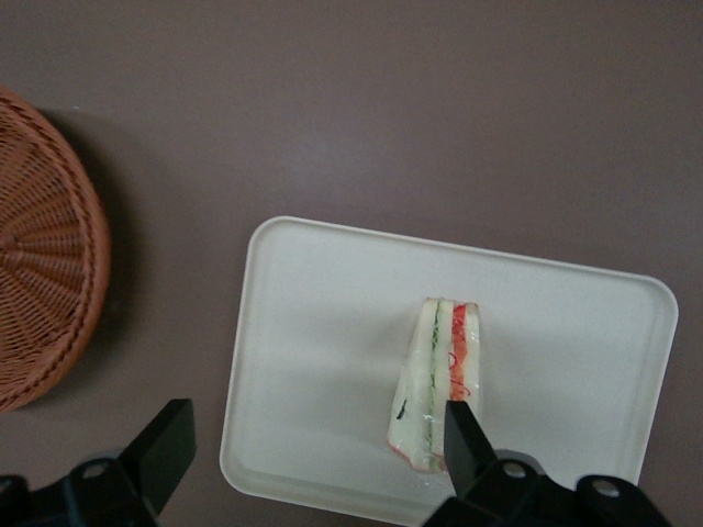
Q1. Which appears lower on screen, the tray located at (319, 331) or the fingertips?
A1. The fingertips are lower in the 2D image.

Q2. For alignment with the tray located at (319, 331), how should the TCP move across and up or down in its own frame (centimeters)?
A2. Shift 1.9 cm left and 4.2 cm down.

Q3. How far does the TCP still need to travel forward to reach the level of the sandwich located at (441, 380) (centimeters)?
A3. 16.4 cm ahead.

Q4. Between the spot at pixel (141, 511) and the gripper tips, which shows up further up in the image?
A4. The gripper tips are further up in the image.

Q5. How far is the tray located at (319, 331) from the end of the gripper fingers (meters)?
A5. About 0.230 m straight-line.

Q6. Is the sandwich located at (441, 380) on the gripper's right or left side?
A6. Looks like right.

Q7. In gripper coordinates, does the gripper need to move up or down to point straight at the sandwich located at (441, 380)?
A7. It's down.

